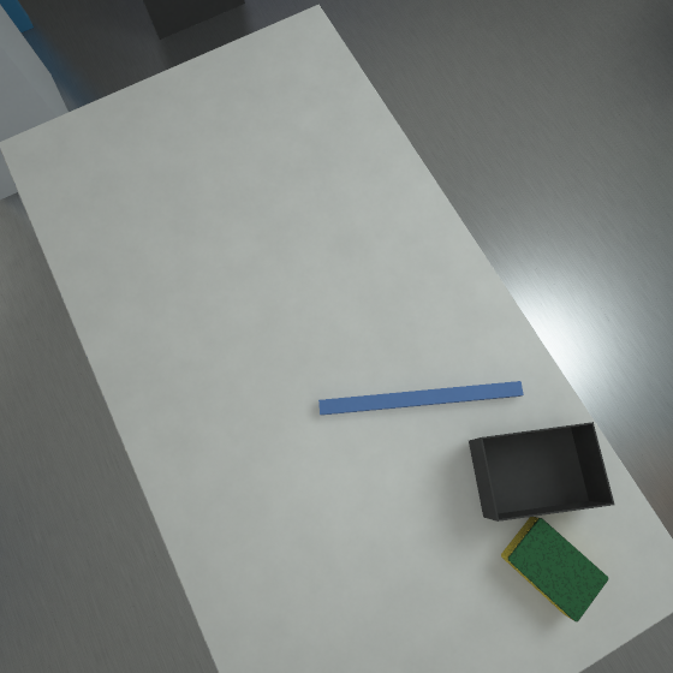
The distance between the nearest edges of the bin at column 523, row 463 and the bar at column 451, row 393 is 5.2 cm.
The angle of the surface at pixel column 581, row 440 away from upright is 0°.
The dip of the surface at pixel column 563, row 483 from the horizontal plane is 0°.
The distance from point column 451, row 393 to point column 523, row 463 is 13.7 cm.
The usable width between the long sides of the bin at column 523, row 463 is 9.9 cm.
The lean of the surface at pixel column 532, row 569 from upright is 90°.
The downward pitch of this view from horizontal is 75°.
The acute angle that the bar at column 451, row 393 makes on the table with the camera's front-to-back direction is 87°.
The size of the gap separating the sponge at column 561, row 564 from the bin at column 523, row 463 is 0.7 cm.
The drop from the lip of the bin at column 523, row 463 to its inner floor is 6.4 cm.
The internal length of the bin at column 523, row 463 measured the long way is 14.4 cm.
